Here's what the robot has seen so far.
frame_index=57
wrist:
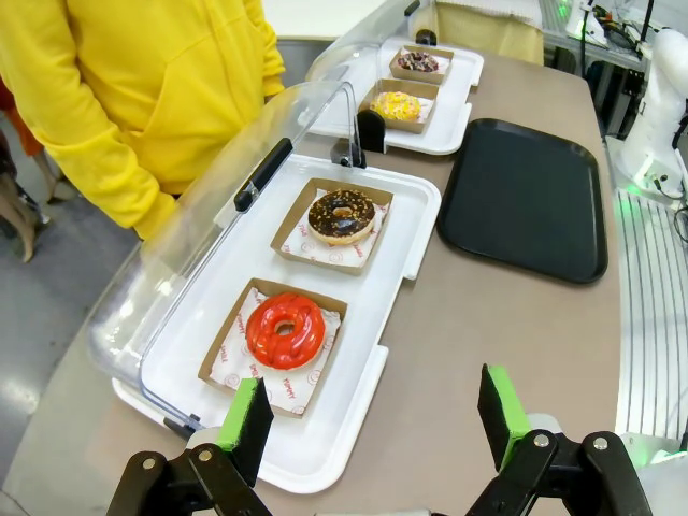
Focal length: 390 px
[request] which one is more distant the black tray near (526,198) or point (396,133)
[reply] Point (396,133) is further away.
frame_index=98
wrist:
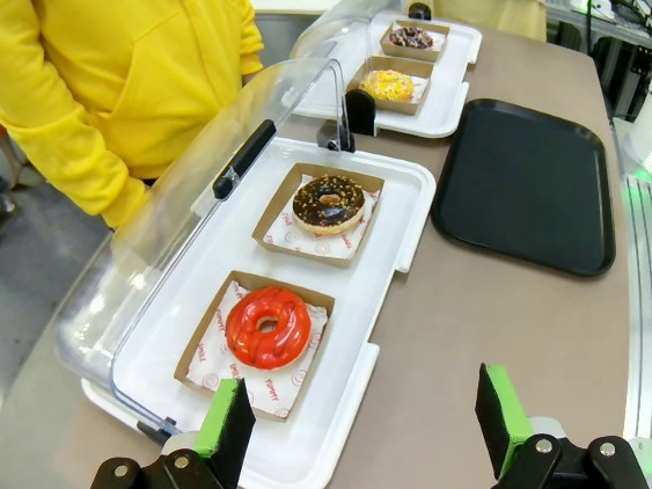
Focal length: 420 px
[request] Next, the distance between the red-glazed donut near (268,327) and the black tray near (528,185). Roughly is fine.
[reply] Roughly 17 inches in a straight line.
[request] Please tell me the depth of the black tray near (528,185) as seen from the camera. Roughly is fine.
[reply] Close to 22 inches.
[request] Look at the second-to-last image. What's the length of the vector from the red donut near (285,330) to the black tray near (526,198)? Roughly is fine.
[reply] About 17 inches apart.
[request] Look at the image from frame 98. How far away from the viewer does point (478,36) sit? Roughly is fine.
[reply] The camera is 32 inches from point (478,36).
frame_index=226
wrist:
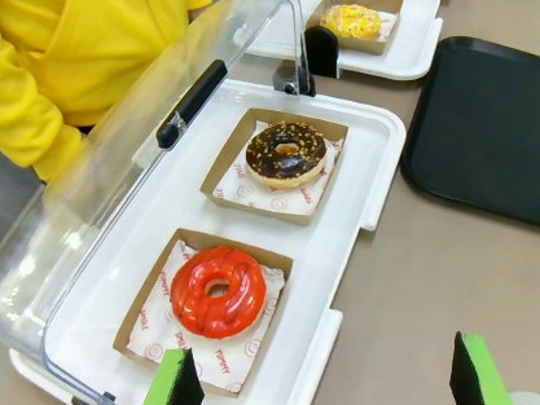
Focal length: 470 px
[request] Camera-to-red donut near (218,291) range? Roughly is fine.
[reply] It's roughly 17 inches from the lens.
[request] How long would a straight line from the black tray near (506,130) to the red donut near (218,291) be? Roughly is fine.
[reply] Estimated: 17 inches.
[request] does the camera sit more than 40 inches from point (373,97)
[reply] No.
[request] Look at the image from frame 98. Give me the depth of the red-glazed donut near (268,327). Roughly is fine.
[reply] The red-glazed donut near (268,327) sits about 17 inches away.
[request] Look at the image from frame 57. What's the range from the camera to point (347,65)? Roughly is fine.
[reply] Depth: 24 inches.
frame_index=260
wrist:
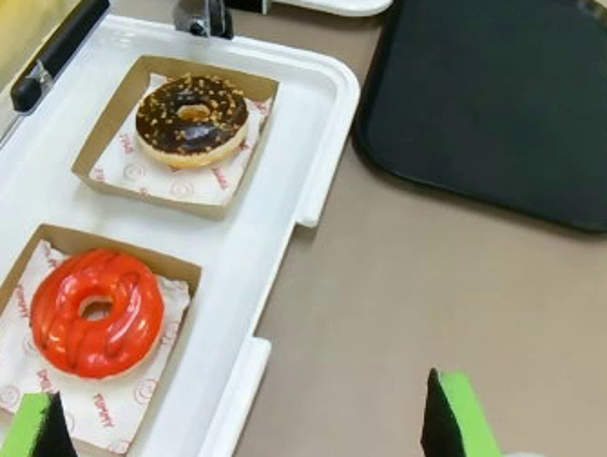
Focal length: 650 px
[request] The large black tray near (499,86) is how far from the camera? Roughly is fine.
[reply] The camera is 24 inches from the large black tray near (499,86).
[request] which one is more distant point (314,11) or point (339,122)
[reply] I'd go with point (314,11).
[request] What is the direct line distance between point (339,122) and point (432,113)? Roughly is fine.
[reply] Around 4 inches.
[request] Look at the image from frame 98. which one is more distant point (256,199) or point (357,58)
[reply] The farther one is point (357,58).
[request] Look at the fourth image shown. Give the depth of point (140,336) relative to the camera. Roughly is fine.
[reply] Looks like 16 inches.
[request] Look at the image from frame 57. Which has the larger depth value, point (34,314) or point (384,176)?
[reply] Point (34,314) is further.
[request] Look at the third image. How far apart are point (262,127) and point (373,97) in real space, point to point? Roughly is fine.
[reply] Best guess: 6 inches.
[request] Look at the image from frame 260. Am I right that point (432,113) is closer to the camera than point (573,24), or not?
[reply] Yes.
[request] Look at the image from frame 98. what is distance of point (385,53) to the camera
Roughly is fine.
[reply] About 32 inches from the camera.
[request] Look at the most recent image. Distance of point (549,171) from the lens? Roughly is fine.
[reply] About 22 inches.
